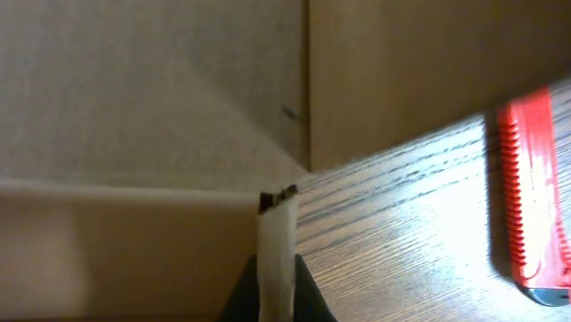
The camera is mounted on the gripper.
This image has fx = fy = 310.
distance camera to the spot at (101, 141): 0.151 m
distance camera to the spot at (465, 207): 0.178 m
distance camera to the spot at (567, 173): 0.179 m
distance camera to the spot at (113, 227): 0.161 m
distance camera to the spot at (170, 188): 0.159 m
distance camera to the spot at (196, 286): 0.175 m
